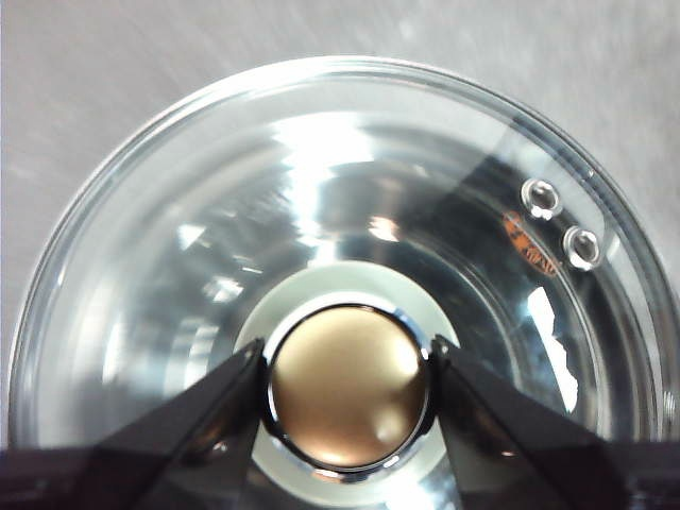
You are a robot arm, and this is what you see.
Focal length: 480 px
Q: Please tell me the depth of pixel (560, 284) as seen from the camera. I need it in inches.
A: 8.4 inches
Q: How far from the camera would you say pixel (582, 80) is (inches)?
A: 16.8 inches
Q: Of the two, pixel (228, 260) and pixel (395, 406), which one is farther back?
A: Pixel (228, 260)
